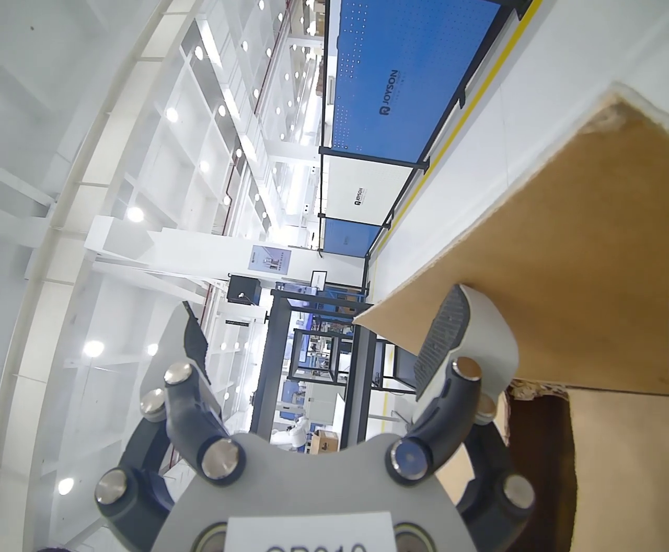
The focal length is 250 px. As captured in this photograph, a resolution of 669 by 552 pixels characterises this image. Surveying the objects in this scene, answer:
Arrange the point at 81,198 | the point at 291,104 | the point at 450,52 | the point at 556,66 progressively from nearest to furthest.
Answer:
the point at 556,66 < the point at 450,52 < the point at 81,198 < the point at 291,104

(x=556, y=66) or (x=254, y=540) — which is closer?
(x=254, y=540)

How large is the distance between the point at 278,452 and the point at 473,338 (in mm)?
63

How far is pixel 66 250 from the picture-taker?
286.9 cm

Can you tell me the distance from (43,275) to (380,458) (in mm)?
4335

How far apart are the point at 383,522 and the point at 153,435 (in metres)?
0.07

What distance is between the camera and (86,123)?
9.864 feet

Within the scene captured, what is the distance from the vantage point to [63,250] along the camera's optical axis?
9.412 feet

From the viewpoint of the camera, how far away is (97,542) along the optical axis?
283.5 cm

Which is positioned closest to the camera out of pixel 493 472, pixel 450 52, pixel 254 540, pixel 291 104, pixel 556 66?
pixel 254 540

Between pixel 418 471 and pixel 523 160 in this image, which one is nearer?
pixel 418 471

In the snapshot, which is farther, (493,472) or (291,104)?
(291,104)

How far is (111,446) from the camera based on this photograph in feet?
11.41

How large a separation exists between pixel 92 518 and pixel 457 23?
6532mm

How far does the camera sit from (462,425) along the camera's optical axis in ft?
0.21

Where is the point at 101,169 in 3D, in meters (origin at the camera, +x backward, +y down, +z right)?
(-2.942, -1.346, -2.741)

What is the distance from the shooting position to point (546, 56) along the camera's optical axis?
1065 millimetres

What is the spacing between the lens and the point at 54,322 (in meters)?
2.77

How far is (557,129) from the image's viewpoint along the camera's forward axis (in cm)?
99.8

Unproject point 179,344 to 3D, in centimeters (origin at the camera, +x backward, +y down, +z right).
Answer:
(-9.1, 2.4, -5.2)

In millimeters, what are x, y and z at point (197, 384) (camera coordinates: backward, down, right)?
(-77, 33, -39)

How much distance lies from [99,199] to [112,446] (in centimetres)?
343.3

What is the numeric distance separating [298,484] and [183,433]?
0.03m
